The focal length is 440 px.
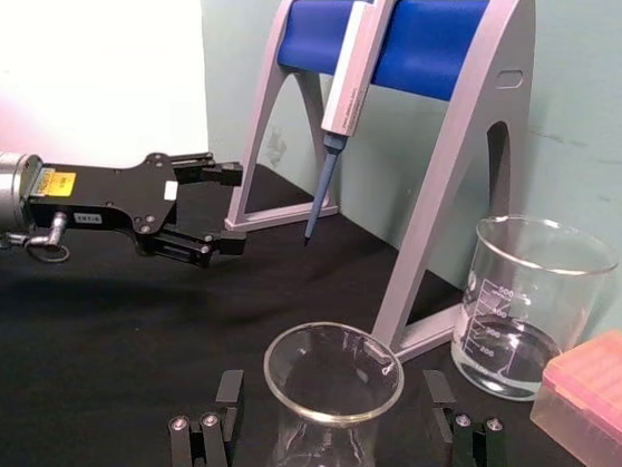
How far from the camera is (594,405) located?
0.268m

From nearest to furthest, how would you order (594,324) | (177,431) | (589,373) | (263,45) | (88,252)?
(177,431), (589,373), (594,324), (88,252), (263,45)

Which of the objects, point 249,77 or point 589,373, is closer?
point 589,373

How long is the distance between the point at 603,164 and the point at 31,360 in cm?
46.1

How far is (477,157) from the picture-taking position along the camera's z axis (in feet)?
1.363

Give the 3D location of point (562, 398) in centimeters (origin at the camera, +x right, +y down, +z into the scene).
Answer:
(16.6, 10.9, 28.4)

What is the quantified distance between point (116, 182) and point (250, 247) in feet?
0.725

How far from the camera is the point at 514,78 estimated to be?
29.5 cm

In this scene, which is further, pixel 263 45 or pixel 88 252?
pixel 263 45

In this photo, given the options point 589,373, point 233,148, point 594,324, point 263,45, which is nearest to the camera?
point 589,373

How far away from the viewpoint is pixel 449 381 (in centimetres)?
34.2

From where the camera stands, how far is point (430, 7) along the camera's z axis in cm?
32.7

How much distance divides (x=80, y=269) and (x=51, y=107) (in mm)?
609

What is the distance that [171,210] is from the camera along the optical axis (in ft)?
1.043

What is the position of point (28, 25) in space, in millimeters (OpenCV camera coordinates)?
(-529, -391, 827)

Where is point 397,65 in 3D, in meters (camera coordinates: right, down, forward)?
(0.068, -0.133, 0.349)

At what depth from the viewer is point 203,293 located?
16.93 inches

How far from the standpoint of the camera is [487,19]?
0.916 feet

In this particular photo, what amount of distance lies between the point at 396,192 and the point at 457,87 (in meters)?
0.245

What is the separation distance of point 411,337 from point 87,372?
257mm

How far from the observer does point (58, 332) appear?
36.6 cm

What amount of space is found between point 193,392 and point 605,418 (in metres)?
0.270

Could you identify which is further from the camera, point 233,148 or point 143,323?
point 233,148
